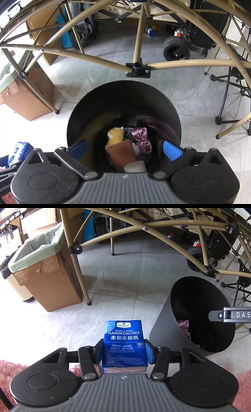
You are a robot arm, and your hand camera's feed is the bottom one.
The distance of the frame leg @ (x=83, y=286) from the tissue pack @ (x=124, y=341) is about 37 cm.
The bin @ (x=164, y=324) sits 28 cm from the camera.
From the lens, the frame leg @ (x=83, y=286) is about 44 cm away.
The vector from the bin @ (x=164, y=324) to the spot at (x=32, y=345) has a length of 61 cm.
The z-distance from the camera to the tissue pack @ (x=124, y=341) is 14 cm.
